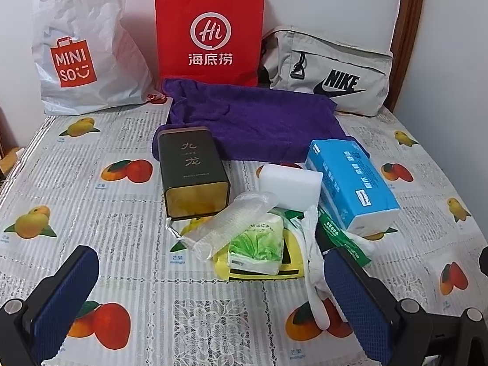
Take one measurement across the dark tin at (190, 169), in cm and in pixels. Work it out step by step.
Real size ≈ 7.9 cm
Endpoints: (161, 175), (223, 164)
Size in the image = √((223 - 161)² + (175 - 164)²) = 63 px
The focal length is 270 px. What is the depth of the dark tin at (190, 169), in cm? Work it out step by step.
Depth = focal length × real size / size in the image = 270 × 7.9 / 63 = 33.9 cm
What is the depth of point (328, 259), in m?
0.108
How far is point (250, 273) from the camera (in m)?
0.263
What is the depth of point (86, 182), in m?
0.393
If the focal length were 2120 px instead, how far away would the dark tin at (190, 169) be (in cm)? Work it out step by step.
Depth = focal length × real size / size in the image = 2120 × 7.9 / 63 = 265.8 cm
